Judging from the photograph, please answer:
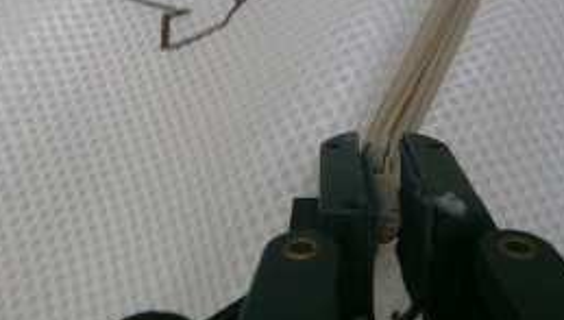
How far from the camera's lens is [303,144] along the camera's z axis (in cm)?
14.5

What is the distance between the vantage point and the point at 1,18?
0.606 feet

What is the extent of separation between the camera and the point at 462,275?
0.236 ft

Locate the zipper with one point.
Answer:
(447, 9)

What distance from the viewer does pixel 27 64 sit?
0.174 m
